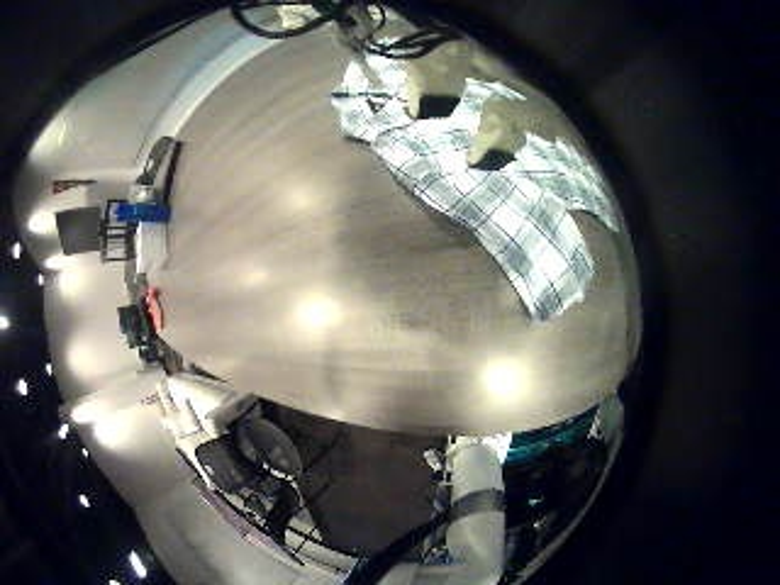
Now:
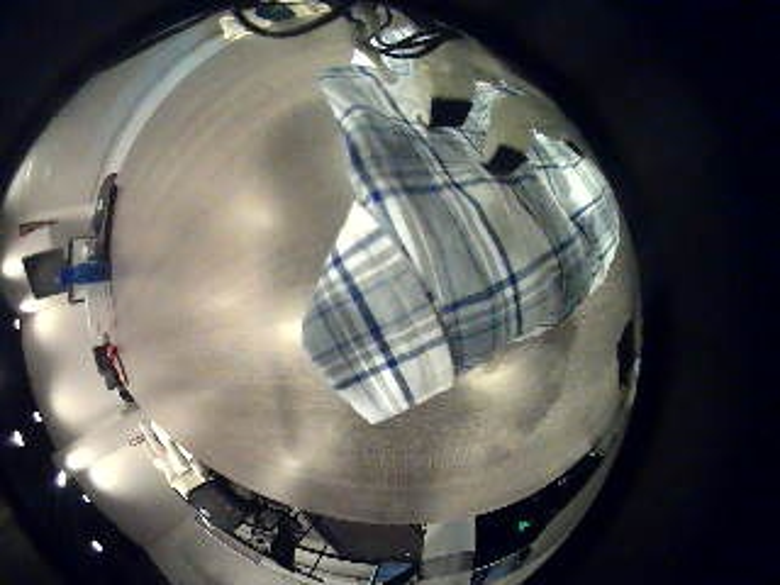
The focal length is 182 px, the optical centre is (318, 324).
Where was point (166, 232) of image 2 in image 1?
[274, 167]
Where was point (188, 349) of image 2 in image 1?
[282, 253]
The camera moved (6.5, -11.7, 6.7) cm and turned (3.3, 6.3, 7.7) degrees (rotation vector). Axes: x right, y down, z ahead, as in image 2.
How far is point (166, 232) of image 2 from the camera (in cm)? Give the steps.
Match in image 1: (274, 167)
Lens distortion: too large to triangulate
Depth ~ 17.9 cm
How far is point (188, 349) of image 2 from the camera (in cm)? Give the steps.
Match in image 1: (282, 253)
Lens distortion: too large to triangulate
Depth ~ 19.9 cm
